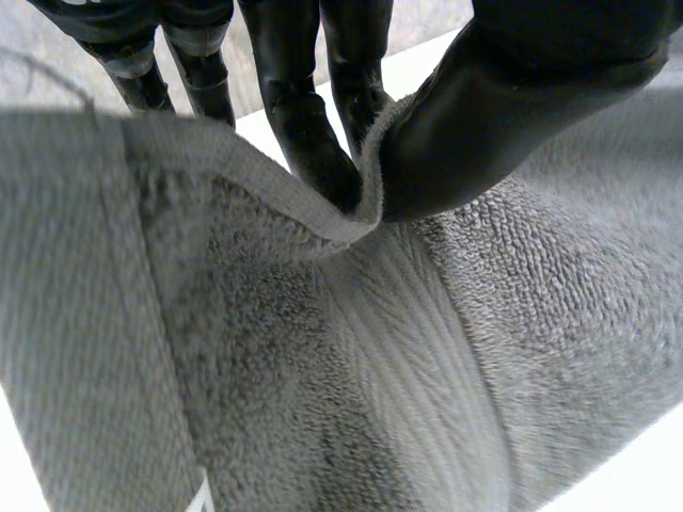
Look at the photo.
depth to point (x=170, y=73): 23.9 inches
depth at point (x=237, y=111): 27.0 inches
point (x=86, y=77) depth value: 21.9 inches
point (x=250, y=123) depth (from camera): 25.6 inches
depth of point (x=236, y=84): 26.3 inches
